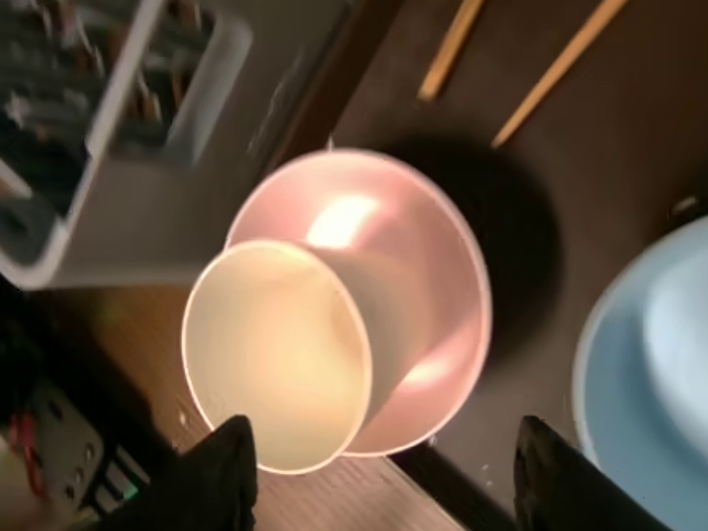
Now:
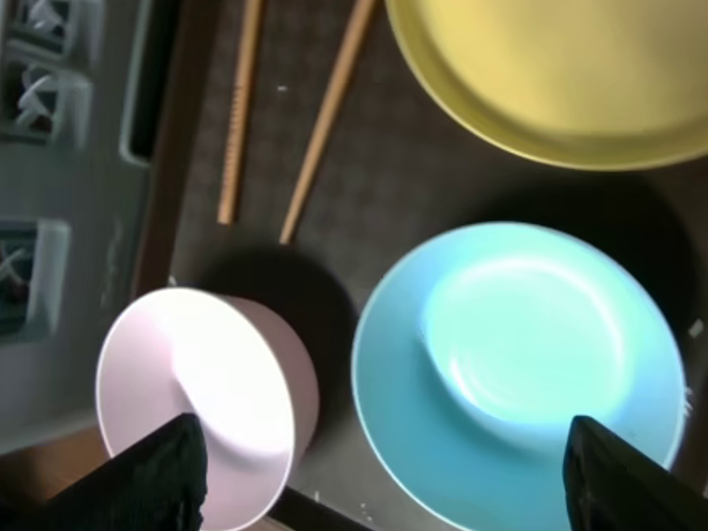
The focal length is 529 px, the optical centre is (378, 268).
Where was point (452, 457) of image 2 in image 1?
[644, 459]
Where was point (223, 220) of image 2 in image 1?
[426, 93]
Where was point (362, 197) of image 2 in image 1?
[626, 116]
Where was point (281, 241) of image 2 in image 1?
[493, 144]
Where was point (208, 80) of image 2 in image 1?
out of view
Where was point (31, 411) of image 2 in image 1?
[143, 247]
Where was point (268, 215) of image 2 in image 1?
[483, 103]
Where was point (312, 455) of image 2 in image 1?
hidden
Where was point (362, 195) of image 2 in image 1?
[626, 114]
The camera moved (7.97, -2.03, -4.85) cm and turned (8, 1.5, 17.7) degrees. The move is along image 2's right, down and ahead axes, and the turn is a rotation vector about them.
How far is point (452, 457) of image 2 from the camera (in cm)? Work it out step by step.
In image 1: (644, 459)
Lens distortion: small
With the camera's turn undone = (644, 459) rotated by (-8, -1.5, -17.7) degrees = (698, 449)
Parallax in x = 698 - 452 = 246 px
Pixels from centre = 698 - 378 = 320 px
Depth = (focal length * move right - pixels from centre * move ahead) / parallax = (529 * 7.97 - 320 * (-4.85)) / 246 = (4216.13 - (-1552)) / 246 = 5768.13 / 246 = 23.4 cm
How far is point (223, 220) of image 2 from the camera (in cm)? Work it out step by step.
In image 1: (426, 93)
Lens distortion: small
With the camera's turn undone = (426, 93) rotated by (-8, -1.5, -17.7) degrees = (368, 167)
Parallax in x = 368 - 223 = 145 px
Pixels from centre = 368 - 378 = -10 px
Depth = (focal length * move right - pixels from centre * move ahead) / parallax = (529 * 7.97 - (-10) * (-4.85)) / 145 = (4216.13 - 48.5) / 145 = 4167.63 / 145 = 28.7 cm
